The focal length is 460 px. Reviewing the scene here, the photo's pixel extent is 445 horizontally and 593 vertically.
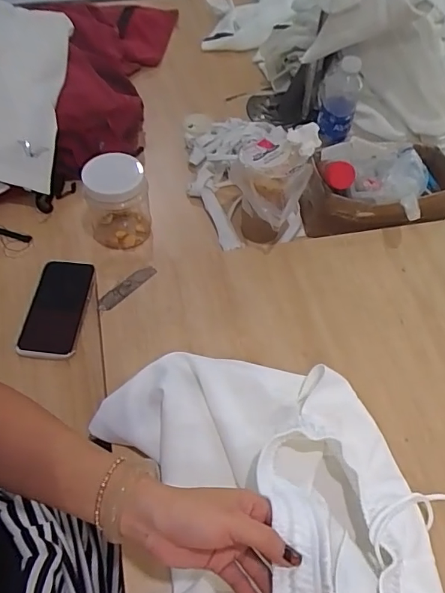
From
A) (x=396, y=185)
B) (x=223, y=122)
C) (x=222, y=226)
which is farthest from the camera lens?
(x=223, y=122)

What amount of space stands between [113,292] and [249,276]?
194 mm

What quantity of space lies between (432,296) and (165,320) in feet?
1.274

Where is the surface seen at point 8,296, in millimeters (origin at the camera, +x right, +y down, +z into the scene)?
(-306, 0, 657)

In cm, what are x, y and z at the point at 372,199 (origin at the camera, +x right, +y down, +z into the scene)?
(22.9, -14.8, 70.3)

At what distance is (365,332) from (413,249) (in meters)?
0.192

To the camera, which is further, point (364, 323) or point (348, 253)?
point (348, 253)

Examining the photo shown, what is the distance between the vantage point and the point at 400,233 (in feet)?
2.418

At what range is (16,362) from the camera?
615 mm

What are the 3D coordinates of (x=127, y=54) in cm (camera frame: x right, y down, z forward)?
(-21.3, -54.3, 102.9)

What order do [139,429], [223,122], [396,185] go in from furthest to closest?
1. [223,122]
2. [396,185]
3. [139,429]

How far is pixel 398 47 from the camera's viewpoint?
0.752 m

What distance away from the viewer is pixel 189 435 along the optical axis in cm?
50.2

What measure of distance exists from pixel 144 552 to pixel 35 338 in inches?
12.25

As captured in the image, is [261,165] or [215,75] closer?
[261,165]

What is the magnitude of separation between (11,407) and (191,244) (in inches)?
15.30

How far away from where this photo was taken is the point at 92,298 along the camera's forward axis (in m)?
0.680

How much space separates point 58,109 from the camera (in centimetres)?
77.9

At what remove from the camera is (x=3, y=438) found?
40.3 cm

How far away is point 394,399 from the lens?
1.895 ft

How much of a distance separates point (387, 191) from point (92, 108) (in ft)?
1.644

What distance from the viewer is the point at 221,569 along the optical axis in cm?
38.3

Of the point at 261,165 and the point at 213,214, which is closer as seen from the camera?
the point at 261,165
